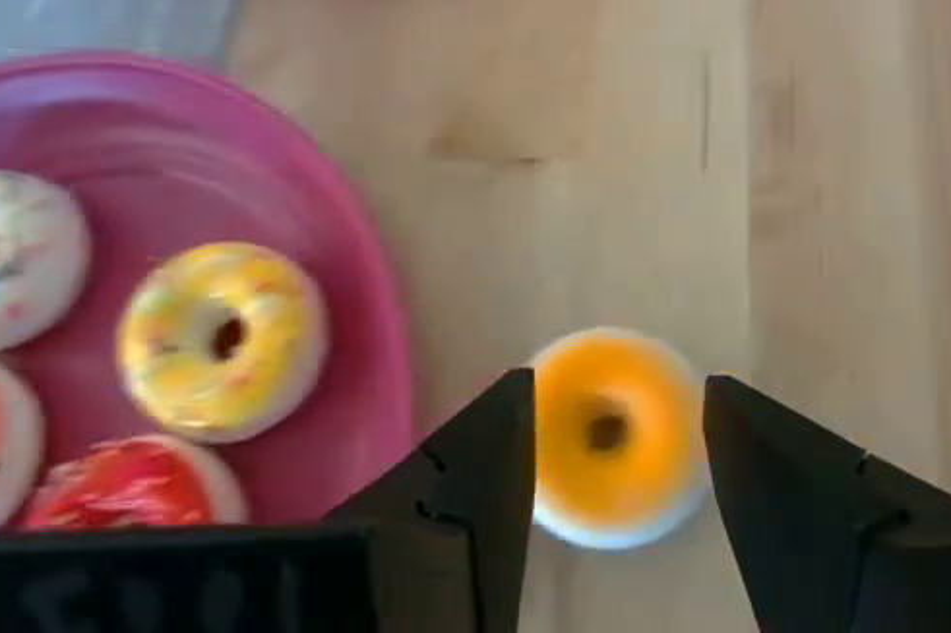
Input: The dark pink plate at column 188, row 169 is to the right of the end effector, true?
Output: no
Input: How far do you have to raise or lower the gripper, in its own frame, to point straight at the dark pink plate at column 188, row 169?
Output: up 0.025 metres
Input: Suppose you drive the end effector forward by 0.15 metres. Would you still come up short of the dark pink plate at column 188, row 169?
Output: no
